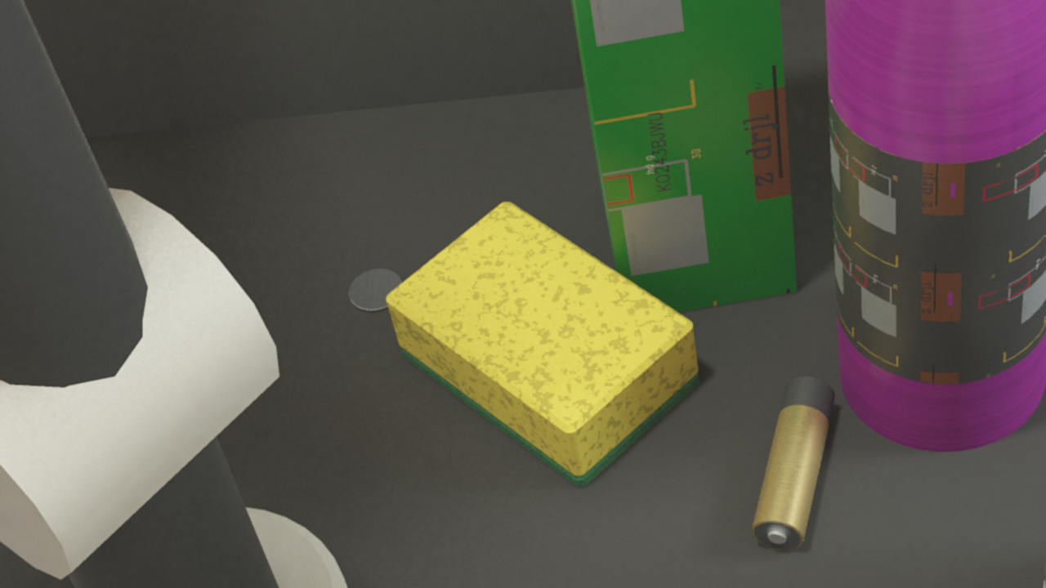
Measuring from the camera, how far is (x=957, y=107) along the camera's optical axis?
61.8 centimetres

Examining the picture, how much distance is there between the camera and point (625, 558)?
738mm

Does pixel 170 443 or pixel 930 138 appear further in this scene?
pixel 930 138

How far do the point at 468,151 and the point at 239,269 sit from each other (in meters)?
0.11

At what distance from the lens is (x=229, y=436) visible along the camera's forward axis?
0.80 metres

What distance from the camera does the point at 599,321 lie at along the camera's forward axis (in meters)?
0.76

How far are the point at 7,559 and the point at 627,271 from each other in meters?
0.26

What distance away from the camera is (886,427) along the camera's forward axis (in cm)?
75.1

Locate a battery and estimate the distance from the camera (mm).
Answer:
(793,464), 732 mm

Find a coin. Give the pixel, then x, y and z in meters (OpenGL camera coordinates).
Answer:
(373, 290), at (-0.060, 0.001, -0.836)

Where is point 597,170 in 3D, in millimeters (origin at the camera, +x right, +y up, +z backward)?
(31, 52, -866)

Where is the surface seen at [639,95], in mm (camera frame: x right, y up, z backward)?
(41, 69, -720)

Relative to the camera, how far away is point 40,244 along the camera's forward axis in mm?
528

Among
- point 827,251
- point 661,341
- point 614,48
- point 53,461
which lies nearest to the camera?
point 53,461

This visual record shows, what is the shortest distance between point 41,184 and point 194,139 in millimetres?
395

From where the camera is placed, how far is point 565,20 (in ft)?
2.86

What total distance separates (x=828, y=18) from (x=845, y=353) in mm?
156

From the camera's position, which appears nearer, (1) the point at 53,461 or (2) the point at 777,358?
(1) the point at 53,461

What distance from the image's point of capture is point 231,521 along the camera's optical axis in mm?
643
